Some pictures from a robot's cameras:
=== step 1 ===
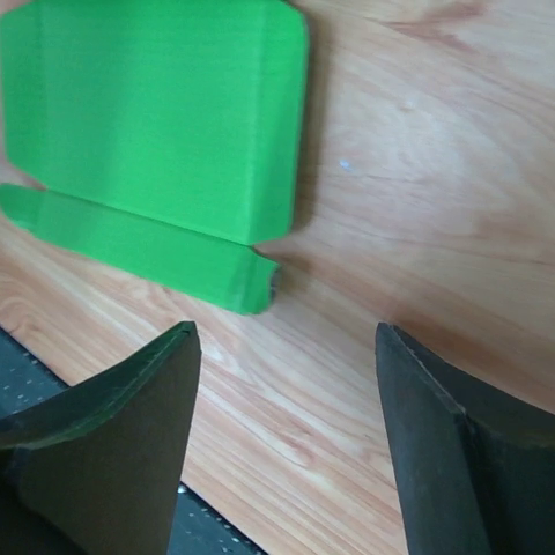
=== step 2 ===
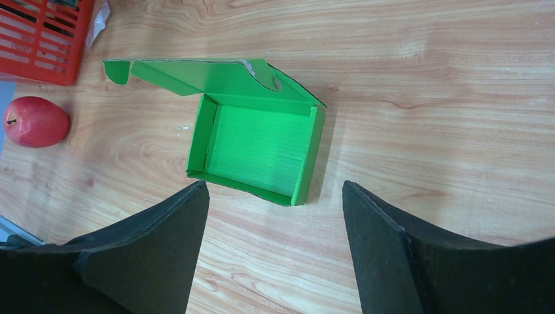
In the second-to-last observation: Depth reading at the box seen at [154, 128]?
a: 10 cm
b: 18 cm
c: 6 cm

b

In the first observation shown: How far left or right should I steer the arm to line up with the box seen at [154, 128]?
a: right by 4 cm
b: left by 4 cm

b

